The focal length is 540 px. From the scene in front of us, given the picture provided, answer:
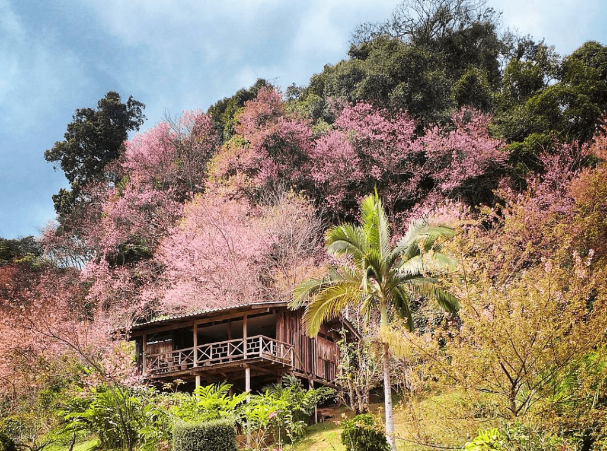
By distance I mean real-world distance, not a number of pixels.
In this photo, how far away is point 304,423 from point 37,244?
2671 centimetres

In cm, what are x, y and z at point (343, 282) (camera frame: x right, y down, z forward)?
(102, 145, 1360)

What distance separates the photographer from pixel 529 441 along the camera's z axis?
6.78 m

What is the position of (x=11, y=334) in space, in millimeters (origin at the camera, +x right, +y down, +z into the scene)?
(-10495, 3932, 19234)

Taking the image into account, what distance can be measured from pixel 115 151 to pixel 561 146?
30017mm

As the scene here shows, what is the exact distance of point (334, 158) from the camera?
25781 millimetres

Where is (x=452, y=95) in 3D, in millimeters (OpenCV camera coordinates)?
(7906, -6869, 28375)

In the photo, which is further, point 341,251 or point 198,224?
point 198,224

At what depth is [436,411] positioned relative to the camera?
7.68 metres

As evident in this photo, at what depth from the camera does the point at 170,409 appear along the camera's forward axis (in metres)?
12.7

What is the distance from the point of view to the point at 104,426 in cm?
1309

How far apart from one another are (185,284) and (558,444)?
1774 cm

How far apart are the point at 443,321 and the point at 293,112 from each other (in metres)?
23.0

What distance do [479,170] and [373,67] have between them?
28.2 ft

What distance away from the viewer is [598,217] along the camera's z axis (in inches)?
610

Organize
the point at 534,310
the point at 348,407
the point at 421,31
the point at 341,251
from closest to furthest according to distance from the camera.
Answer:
the point at 534,310, the point at 341,251, the point at 348,407, the point at 421,31

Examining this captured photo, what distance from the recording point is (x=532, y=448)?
684cm

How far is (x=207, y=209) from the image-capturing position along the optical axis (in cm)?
2470

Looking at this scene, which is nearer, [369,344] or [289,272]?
[369,344]

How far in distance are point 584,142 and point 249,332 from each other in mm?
16406

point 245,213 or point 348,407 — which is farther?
point 245,213

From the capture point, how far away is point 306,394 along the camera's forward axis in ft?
52.5

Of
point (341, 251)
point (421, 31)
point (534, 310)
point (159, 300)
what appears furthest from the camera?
point (421, 31)
